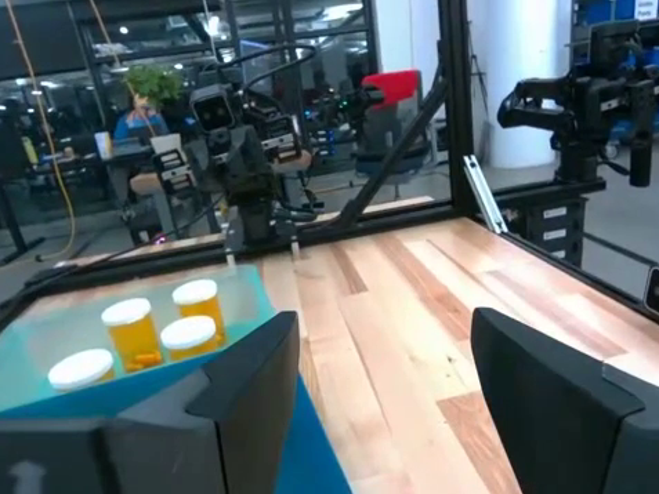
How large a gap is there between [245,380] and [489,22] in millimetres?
4157

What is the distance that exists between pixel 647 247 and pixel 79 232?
4485 millimetres

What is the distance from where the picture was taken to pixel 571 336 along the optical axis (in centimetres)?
41.6

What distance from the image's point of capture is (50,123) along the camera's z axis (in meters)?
3.616

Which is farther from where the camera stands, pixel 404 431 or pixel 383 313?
pixel 383 313

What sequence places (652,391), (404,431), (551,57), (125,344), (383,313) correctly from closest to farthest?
(652,391), (404,431), (125,344), (383,313), (551,57)

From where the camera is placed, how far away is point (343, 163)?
3675 millimetres

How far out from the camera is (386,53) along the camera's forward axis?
371.2 centimetres

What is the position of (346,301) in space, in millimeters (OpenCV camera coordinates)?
(21, 67, 551)

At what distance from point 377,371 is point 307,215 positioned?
43.9cm

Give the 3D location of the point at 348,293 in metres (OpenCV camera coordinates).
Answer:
(0.025, 0.060, 0.575)

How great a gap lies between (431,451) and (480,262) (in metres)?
0.339

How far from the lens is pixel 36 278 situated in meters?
0.761

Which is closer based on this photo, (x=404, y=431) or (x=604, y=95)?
(x=404, y=431)

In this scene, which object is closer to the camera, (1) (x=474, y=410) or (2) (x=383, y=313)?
(1) (x=474, y=410)

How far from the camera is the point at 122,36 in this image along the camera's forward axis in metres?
3.538

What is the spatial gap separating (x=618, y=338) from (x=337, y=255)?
0.403 m

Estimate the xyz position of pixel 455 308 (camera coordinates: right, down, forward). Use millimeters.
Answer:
(141, 69, 498)

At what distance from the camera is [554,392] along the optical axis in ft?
0.225

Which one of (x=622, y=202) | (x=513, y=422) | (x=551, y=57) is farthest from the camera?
(x=551, y=57)

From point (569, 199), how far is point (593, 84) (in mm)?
248

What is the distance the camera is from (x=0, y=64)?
335.5cm

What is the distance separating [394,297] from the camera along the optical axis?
0.544 m
